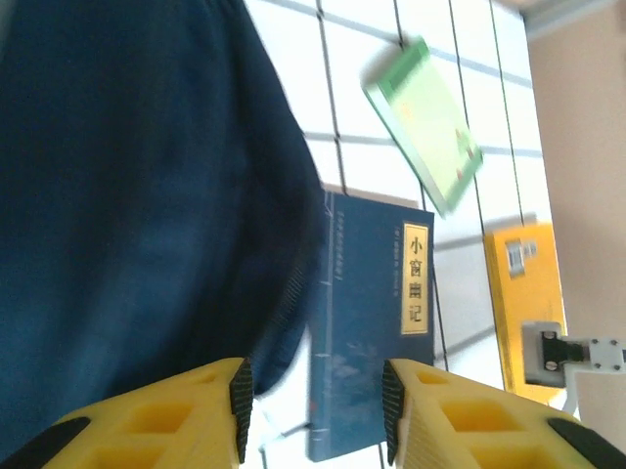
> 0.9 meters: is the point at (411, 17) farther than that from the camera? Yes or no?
no
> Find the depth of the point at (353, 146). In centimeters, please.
The camera is 31.2 centimeters from the point at (353, 146).
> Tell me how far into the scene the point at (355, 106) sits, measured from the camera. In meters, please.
Approximately 0.318 meters.
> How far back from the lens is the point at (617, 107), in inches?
Somewhere near 21.1 inches.
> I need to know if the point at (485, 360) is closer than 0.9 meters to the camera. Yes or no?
yes
